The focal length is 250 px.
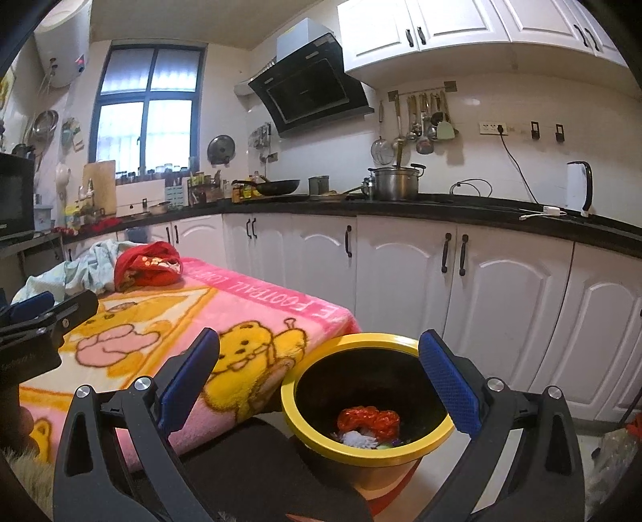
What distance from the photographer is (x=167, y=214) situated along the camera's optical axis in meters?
1.463

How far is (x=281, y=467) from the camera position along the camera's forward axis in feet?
0.673

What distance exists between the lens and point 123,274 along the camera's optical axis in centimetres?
52.4

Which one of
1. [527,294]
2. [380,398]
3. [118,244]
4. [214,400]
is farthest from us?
[118,244]

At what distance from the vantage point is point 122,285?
535mm

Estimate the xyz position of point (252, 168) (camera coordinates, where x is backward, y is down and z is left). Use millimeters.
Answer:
(-2315, -963, 677)

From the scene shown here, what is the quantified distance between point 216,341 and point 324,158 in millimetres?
1739

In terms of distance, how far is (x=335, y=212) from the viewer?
989 mm

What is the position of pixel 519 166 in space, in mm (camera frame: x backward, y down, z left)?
(-811, -459, -950)

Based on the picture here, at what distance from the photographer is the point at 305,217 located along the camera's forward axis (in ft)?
3.677

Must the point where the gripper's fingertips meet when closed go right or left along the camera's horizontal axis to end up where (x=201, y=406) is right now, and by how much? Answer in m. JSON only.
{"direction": "left", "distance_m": 0.135}

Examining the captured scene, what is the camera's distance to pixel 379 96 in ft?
4.065

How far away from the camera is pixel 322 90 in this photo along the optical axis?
131.9 centimetres

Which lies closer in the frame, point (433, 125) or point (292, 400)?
point (292, 400)

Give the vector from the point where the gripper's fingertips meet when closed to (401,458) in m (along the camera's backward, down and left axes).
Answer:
(-0.062, 0.173, -0.087)

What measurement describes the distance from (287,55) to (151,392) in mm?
1923

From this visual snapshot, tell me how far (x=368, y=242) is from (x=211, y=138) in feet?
6.702

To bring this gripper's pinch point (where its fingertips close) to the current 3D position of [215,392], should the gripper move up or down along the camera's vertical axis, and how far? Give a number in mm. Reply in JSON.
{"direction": "down", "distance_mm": 117}

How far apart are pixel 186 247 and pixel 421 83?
1857 mm

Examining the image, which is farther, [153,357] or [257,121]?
[257,121]

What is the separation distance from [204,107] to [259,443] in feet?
8.760

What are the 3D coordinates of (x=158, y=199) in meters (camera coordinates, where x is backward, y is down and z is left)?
(-1.801, -0.571, 1.426)

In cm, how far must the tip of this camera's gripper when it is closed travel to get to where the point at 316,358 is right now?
29.4

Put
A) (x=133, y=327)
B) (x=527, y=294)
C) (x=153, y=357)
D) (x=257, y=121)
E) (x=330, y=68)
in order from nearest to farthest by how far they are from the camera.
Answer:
(x=153, y=357), (x=133, y=327), (x=527, y=294), (x=330, y=68), (x=257, y=121)

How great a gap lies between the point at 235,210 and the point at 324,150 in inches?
29.72

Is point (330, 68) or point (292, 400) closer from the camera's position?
point (292, 400)

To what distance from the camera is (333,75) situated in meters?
1.178
